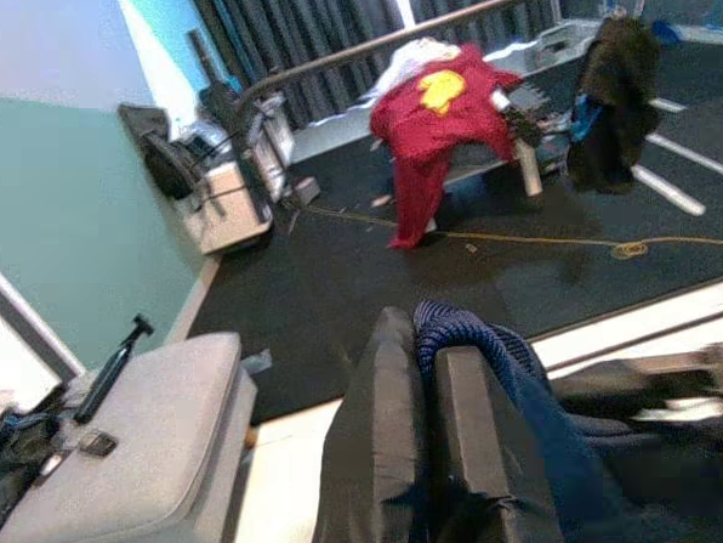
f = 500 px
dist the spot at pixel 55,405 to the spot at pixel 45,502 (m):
0.277
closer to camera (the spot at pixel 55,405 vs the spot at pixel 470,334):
spot at pixel 470,334
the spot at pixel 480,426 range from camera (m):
0.066
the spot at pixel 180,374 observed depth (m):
1.108
